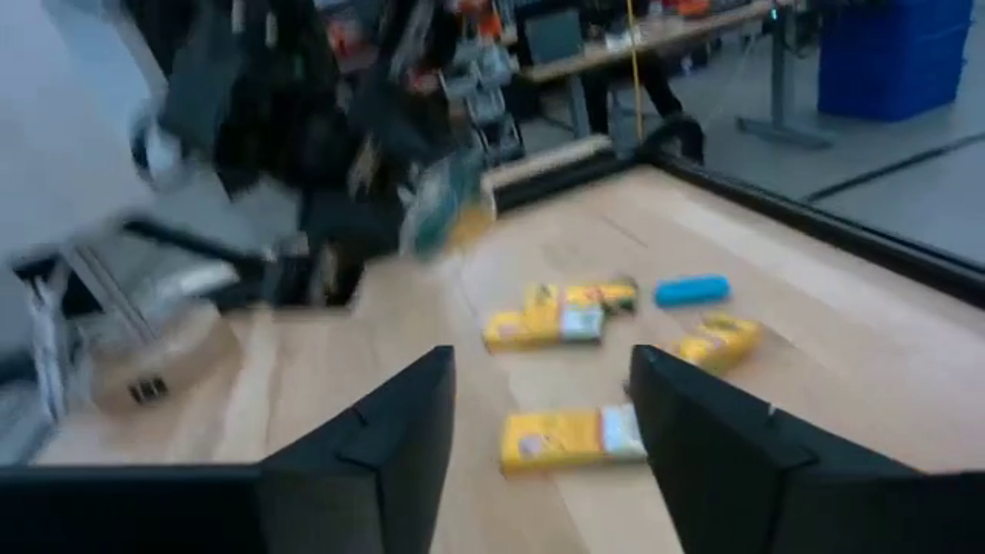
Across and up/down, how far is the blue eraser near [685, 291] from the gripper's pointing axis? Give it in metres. 0.143 right / 0.094 down
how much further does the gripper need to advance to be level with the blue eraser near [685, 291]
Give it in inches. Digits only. 10.9
